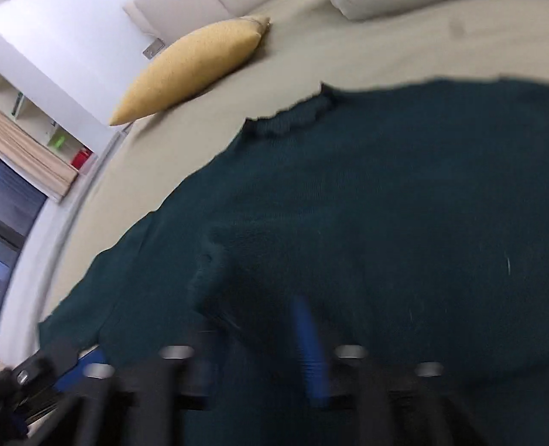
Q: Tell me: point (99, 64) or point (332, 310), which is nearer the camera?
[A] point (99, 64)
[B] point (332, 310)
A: B
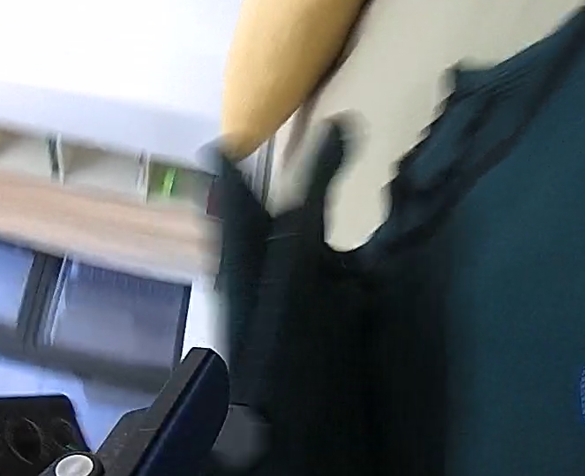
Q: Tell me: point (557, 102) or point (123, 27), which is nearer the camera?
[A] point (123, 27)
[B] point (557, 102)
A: B
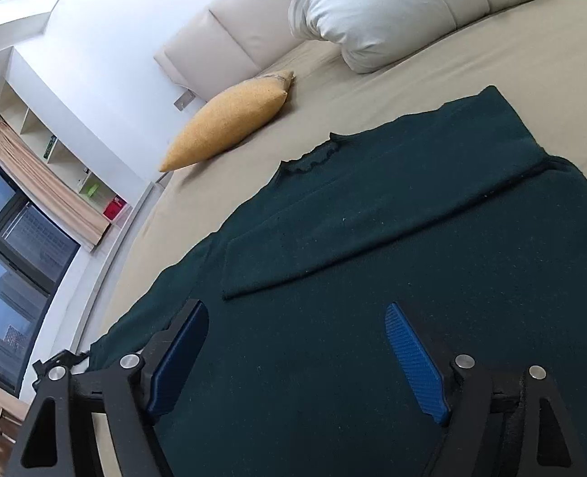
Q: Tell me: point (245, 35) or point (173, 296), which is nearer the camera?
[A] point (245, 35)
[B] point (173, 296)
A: B
